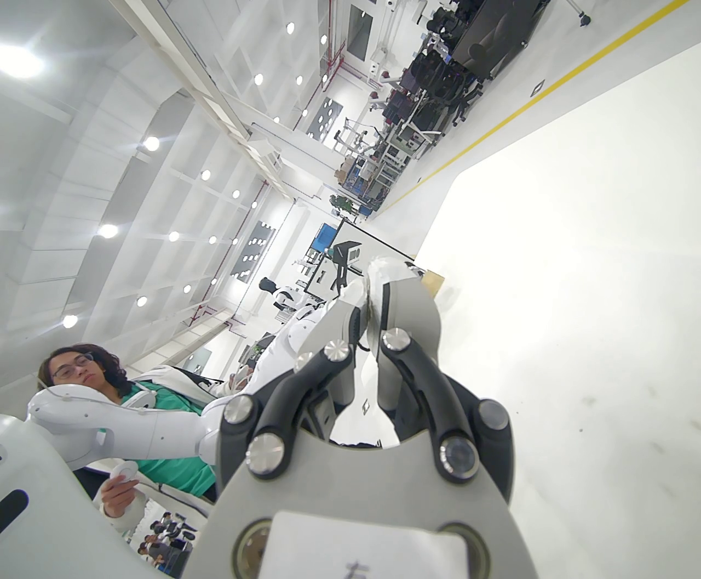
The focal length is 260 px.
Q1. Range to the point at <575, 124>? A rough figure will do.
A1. Around 34 centimetres.

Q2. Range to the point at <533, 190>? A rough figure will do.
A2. Around 37 centimetres.

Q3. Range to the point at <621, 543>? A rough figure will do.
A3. Around 13 centimetres.

